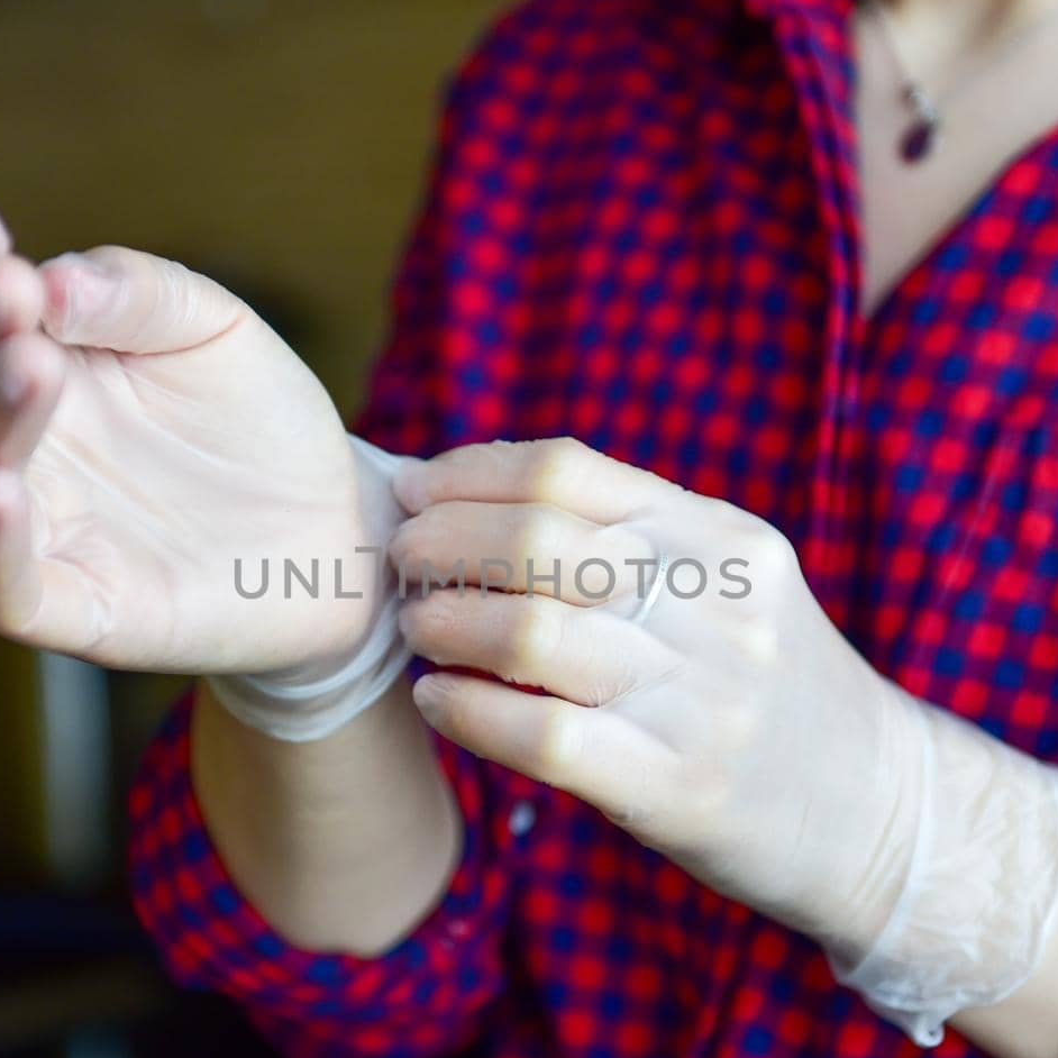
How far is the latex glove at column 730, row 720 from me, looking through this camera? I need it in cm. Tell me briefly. Measured from the camera, the latex glove at column 730, row 720 is 50.8 centimeters away.
